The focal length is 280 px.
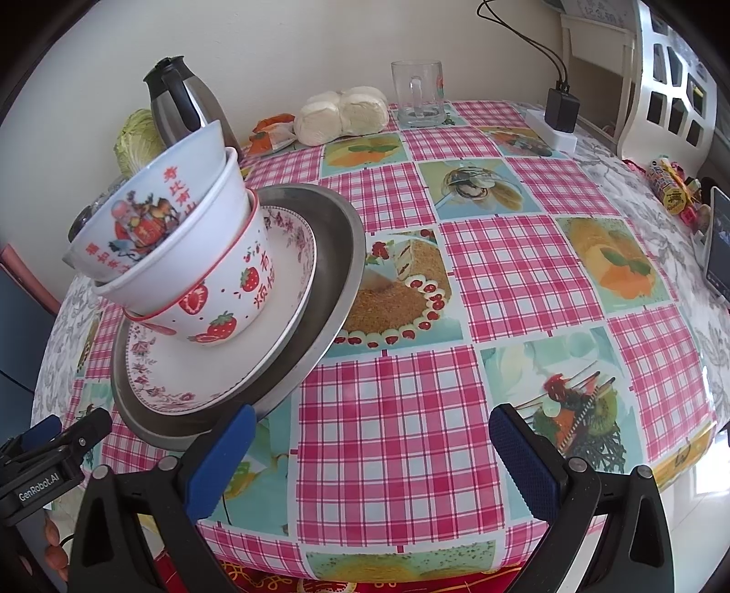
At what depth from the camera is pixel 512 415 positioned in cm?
8.9

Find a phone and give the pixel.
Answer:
(718,246)

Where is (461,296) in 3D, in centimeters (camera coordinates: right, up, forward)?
(6.9, 1.9, 20.2)

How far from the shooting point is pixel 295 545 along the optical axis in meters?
0.13

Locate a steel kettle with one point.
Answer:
(182, 109)

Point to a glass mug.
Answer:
(418,93)

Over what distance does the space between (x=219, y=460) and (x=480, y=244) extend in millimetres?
238

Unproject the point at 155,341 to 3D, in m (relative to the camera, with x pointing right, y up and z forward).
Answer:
(-0.181, -0.017, 0.185)

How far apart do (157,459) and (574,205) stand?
1.589ft

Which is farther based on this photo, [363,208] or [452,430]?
[363,208]

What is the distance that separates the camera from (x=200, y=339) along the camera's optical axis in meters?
0.15

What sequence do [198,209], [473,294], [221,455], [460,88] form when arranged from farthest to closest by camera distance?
[460,88]
[473,294]
[198,209]
[221,455]

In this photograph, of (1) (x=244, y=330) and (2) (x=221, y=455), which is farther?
(1) (x=244, y=330)

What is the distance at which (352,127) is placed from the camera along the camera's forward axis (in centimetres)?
36.0

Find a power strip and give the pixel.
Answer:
(560, 141)

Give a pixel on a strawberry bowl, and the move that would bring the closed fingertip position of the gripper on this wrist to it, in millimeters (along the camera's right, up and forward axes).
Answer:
(224,300), offset (-79, 48, 5)

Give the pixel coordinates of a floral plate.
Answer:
[287,283]

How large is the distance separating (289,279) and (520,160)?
0.33 meters

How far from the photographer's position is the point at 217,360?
0.17m

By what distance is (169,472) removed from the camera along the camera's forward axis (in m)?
0.06

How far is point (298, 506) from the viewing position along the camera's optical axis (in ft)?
0.46

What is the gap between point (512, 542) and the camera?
0.359 feet

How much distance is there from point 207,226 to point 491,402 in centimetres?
18.3
